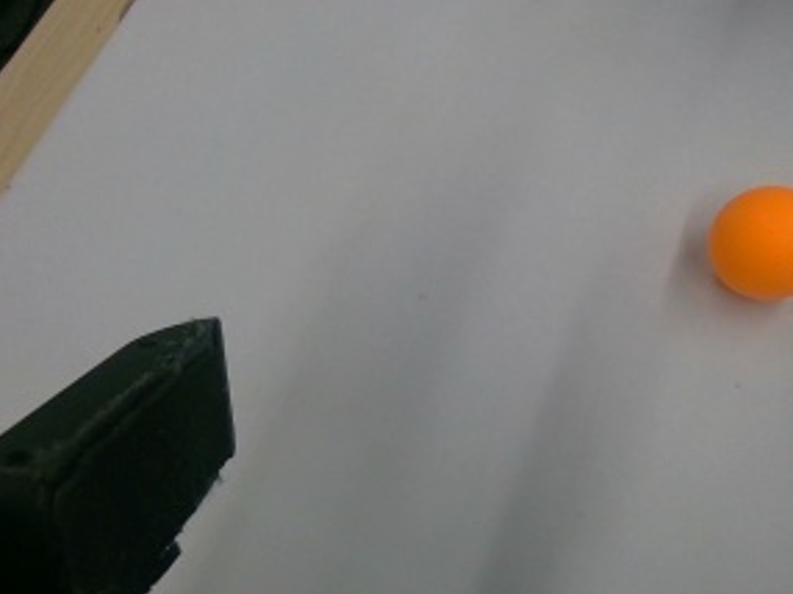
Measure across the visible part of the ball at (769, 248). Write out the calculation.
Actual size ≈ 3.9 cm
Edge pixels: (769, 187), (769, 301)
Size in the image = 301 - 187 = 114 px
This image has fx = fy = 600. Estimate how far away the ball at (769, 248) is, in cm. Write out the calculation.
Depth = focal length · actual size / size in the image = 600 · 3.9 / 114 = 20.5 cm
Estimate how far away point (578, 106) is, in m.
0.278
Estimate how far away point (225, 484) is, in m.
0.241
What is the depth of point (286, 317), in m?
0.264
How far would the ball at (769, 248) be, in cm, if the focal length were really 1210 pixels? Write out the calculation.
Depth = focal length · actual size / size in the image = 1210 · 3.9 / 114 = 41.4 cm
